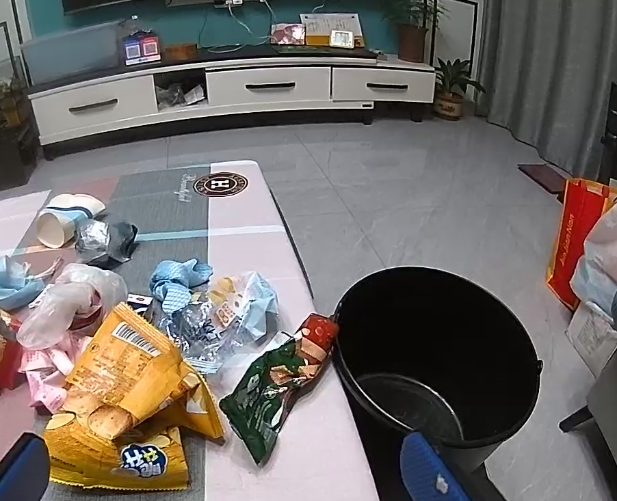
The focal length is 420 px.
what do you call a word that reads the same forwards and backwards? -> a palindrome
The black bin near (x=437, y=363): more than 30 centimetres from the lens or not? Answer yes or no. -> Yes
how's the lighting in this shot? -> fairly even indoor light
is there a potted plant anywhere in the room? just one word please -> yes
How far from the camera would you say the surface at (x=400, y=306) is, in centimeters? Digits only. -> 48.2
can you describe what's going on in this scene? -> a table in a living room is scattered with crumpled wrappers, plastic and a paper cup, with an empty black bucket right beside it. behind it there's a grey tiled floor and a long white cabinet with drawers against a teal wall. grey curtains and a red and yellow bag are off to the right.
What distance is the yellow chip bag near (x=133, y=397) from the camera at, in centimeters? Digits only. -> 24.1
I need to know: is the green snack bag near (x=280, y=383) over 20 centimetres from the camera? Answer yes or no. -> Yes
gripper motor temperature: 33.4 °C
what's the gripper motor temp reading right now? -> 33.4 °c
